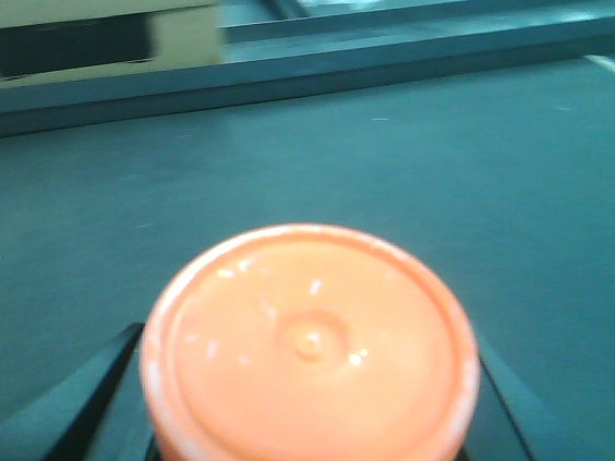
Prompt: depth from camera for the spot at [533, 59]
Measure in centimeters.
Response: about 103 centimeters

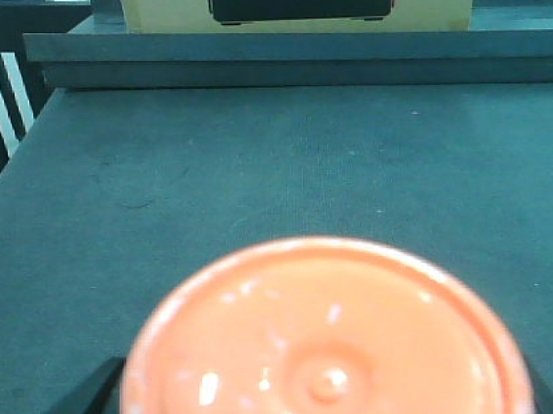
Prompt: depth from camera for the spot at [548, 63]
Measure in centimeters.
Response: about 85 centimeters

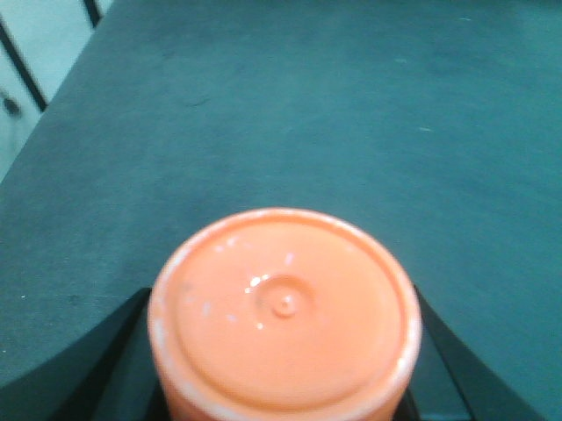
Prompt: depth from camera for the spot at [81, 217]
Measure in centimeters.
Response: about 41 centimeters

